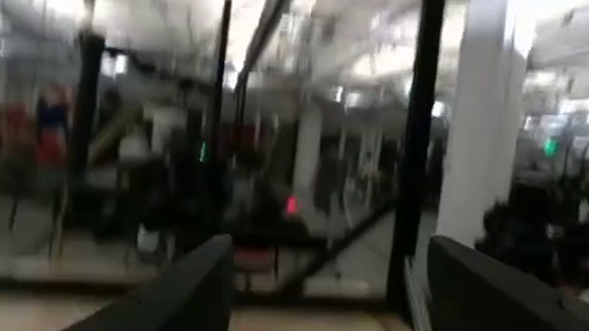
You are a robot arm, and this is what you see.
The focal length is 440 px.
The spot at (530, 316) — depth?
about 66 mm
Depth reading at the spot at (504, 18)?
about 3874 mm
Is the spot at (191, 283) or is the spot at (432, 256) the farther one from the camera?
the spot at (432, 256)
between the spot at (495, 311) and the spot at (418, 160) which is further from camera
the spot at (418, 160)
From the camera, how far is the spot at (316, 177)?
about 4222 mm
